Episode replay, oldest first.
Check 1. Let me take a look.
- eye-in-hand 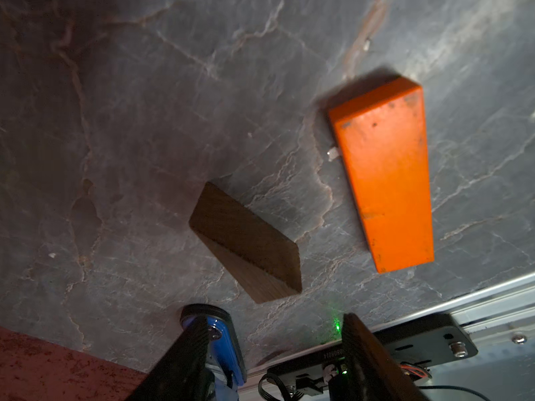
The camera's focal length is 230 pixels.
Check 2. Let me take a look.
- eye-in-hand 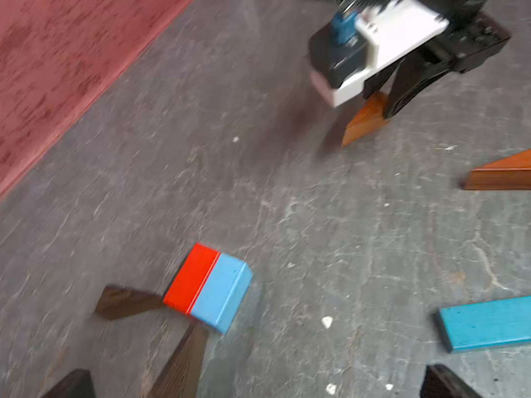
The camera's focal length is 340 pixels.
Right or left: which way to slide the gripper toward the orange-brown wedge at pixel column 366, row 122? Right.
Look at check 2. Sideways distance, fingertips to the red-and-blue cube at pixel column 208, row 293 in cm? Left: 4.5 cm.
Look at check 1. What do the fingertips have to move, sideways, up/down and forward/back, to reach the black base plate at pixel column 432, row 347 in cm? Right: 13.7 cm; down: 10.9 cm; forward: 5.8 cm.
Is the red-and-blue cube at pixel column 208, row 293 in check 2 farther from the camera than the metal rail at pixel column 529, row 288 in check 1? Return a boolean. True
